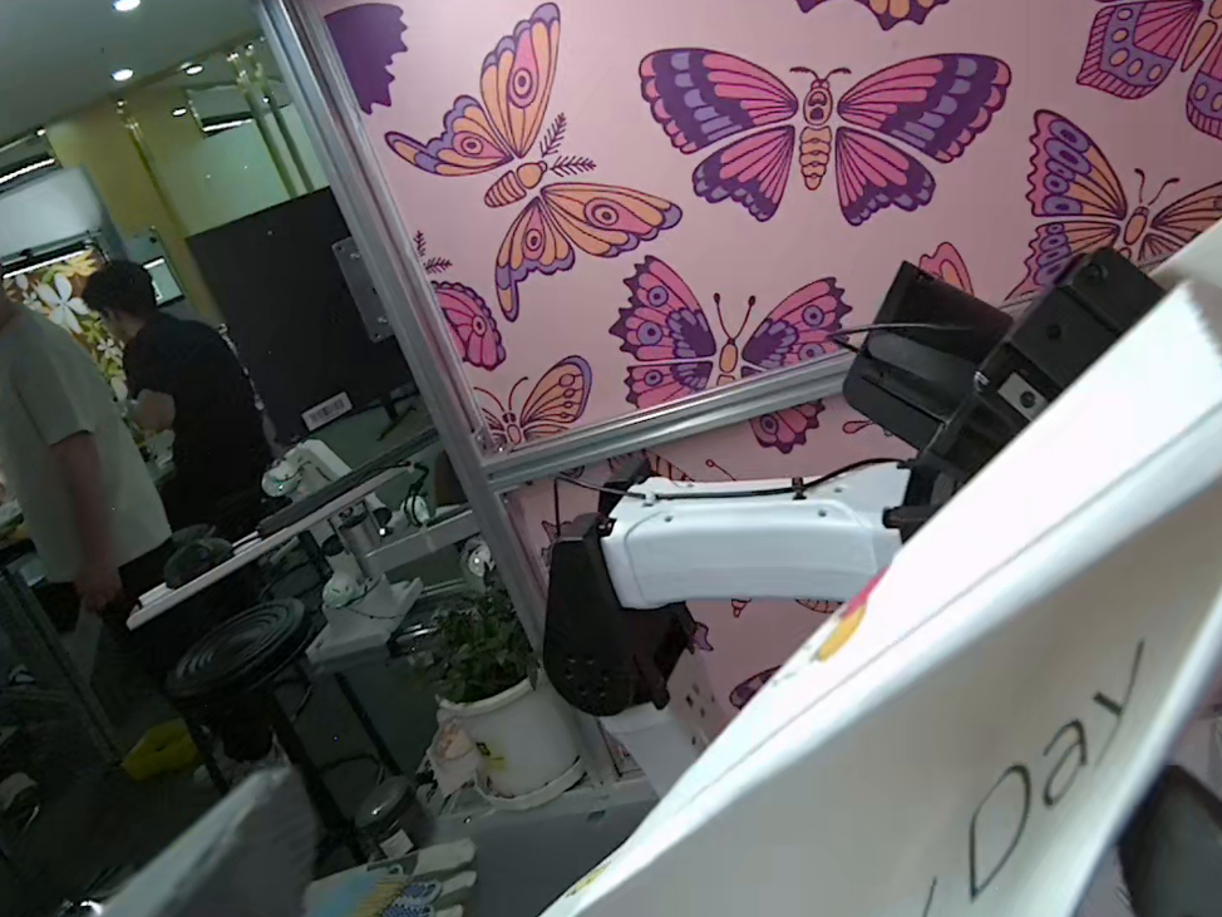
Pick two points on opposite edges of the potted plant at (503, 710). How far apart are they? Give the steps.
Physical size ≈ 23.3 cm
Edge pixels: (450, 609), (548, 795)
Size in pixels = √((548 − 450)² + (795 − 609)²) = 210 px
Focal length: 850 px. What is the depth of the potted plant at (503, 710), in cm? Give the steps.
Depth = focal length × physical size ÷ size in pixels = 850 × 23.3 ÷ 210 = 94.3 cm
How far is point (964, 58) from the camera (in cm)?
72.0
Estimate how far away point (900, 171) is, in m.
0.753
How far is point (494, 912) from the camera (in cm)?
86.0
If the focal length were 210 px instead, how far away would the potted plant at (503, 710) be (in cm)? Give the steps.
Depth = focal length × physical size ÷ size in pixels = 210 × 23.3 ÷ 210 = 23.3 cm
